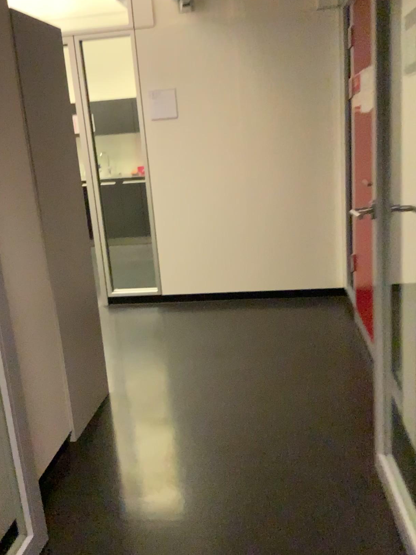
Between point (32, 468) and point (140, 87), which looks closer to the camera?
point (32, 468)

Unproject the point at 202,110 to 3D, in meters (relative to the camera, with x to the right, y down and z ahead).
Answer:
(-0.05, -1.27, 4.17)

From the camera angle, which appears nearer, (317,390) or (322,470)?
(322,470)

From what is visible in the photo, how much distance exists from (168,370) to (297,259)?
63.7 inches

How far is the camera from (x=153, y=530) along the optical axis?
1.96 metres

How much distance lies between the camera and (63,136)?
2.54 meters

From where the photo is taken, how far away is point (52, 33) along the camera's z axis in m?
2.48

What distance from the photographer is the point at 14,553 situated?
5.87ft

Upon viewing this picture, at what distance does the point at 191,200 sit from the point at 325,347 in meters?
1.64

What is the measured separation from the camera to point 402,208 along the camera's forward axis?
195cm

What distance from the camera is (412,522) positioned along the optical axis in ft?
5.81

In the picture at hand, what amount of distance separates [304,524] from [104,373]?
1.44 meters

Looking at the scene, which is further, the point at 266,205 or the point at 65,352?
the point at 266,205

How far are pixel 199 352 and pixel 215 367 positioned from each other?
0.27 meters

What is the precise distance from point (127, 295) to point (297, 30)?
97.9 inches

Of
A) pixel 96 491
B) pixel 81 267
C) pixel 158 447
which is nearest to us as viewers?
pixel 96 491

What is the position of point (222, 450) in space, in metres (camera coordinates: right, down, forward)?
(0.06, 0.75, 2.41)

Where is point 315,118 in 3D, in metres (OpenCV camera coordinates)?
(0.80, -1.19, 4.09)

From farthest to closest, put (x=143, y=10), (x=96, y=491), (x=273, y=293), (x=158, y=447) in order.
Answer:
(x=273, y=293), (x=143, y=10), (x=158, y=447), (x=96, y=491)

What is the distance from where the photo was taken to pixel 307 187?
424 cm

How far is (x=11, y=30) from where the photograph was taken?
219 centimetres

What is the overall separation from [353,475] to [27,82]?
2.06 metres

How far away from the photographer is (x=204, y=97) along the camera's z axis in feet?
13.6
